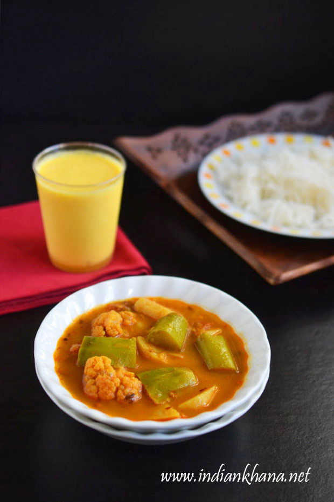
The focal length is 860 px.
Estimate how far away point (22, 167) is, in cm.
90.0
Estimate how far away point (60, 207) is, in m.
0.69
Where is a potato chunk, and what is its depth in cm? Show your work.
Location: (199, 400)
Edge pixels: (181, 411), (217, 388)
Size in pixels = sqrt((217 - 181)^2 + (411 - 388)^2) = 43 px
Actual size: about 2.7 cm
Distance from the camera = focal length * actual size / size in pixels = 860 * 2.7 / 43 = 54.0 cm
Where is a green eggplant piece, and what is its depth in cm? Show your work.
Location: (166, 381)
Edge pixels: (144, 386), (195, 376)
Size in pixels = sqrt((195 - 144)^2 + (386 - 376)^2) = 52 px
Actual size: about 3.4 cm
Distance from the camera = focal length * actual size / size in pixels = 860 * 3.4 / 52 = 56.2 cm
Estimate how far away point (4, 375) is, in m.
0.61
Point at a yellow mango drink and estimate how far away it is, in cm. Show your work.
Location: (80, 203)
Edge pixels: (78, 142), (81, 271)
Size in pixels = sqrt((81 - 78)^2 + (271 - 142)^2) = 129 px
Actual size: about 10.6 cm
Distance from the camera = focal length * actual size / size in pixels = 860 * 10.6 / 129 = 70.7 cm
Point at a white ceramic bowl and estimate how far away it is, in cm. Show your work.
Location: (154, 290)
Edge pixels: (36, 338), (269, 345)
Size in pixels = sqrt((269 - 36)^2 + (345 - 338)^2) = 233 px
Actual size: about 16.1 cm
Distance from the camera = focal length * actual size / size in pixels = 860 * 16.1 / 233 = 59.4 cm
